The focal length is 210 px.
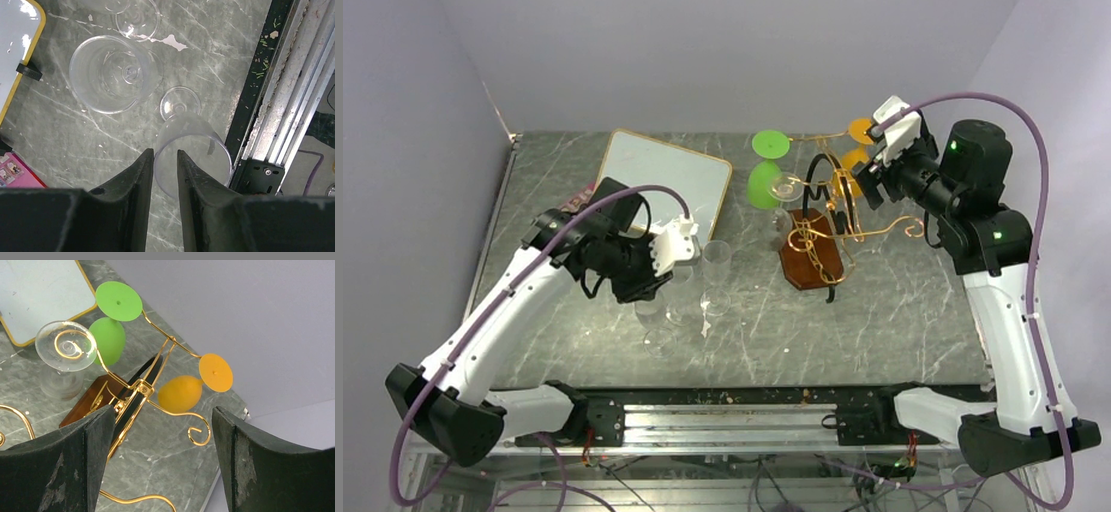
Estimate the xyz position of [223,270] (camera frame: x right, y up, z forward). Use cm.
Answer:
(12.7, 27.7, 49.6)

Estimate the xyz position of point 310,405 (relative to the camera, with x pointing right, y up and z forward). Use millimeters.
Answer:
(402, -63, 589)

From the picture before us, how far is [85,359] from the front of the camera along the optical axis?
26.0 cm

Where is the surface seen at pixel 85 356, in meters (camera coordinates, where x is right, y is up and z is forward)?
(-0.110, 0.035, 0.261)

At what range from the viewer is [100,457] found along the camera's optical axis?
116 millimetres

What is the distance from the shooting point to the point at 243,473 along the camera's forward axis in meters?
0.09

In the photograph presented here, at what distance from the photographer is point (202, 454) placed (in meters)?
0.61

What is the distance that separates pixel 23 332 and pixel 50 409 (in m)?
0.18

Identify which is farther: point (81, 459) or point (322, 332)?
point (322, 332)

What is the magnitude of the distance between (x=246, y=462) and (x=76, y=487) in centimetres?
7.3

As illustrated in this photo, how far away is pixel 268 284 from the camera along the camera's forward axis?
463 mm

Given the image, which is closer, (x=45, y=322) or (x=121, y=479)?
(x=45, y=322)

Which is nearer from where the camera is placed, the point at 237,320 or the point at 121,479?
the point at 121,479

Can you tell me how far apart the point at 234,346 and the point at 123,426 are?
19.05 inches

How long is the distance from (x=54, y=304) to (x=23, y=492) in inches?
19.55

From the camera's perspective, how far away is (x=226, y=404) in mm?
715

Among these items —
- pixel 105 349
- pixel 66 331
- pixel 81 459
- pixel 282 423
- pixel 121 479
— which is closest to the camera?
pixel 81 459

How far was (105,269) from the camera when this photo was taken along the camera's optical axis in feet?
2.16

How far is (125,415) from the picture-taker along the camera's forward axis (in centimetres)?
24.6

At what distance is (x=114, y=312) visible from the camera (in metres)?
0.32

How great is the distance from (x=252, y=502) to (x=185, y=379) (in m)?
0.35

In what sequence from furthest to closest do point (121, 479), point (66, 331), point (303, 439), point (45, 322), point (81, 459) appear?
point (303, 439) > point (121, 479) > point (45, 322) > point (66, 331) > point (81, 459)

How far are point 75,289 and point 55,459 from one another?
0.48 metres
